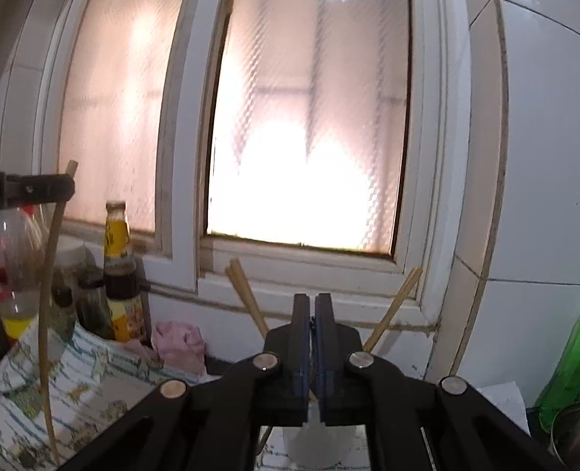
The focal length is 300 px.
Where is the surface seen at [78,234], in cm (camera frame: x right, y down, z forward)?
(-43.2, 0.2, 50.2)

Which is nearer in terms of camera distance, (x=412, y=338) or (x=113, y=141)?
(x=412, y=338)

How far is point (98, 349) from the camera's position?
0.349m

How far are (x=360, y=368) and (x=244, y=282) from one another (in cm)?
19.1

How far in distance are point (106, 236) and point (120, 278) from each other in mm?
64

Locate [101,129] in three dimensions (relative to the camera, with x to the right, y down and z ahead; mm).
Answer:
(-360, -194, 460)

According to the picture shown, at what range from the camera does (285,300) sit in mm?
424

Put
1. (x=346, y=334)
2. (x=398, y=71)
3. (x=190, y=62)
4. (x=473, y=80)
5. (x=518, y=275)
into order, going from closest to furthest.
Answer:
(x=346, y=334) → (x=518, y=275) → (x=473, y=80) → (x=190, y=62) → (x=398, y=71)

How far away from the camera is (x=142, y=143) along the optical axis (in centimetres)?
44.9

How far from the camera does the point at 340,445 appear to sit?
242 mm

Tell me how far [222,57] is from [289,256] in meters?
0.365

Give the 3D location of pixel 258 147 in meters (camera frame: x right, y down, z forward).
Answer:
(-0.052, -0.143, 0.473)

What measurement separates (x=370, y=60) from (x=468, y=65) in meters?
0.161

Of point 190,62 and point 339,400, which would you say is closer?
point 339,400

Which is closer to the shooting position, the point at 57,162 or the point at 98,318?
the point at 98,318

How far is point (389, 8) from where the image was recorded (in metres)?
0.379

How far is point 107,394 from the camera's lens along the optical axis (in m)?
0.312

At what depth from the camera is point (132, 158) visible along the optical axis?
460 mm

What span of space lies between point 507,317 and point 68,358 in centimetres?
59.7

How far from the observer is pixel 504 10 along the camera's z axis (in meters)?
0.198

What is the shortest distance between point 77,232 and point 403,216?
61.6 centimetres

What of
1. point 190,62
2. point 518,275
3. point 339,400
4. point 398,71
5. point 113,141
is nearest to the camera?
point 339,400

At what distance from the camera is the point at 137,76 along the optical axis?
1.392 ft
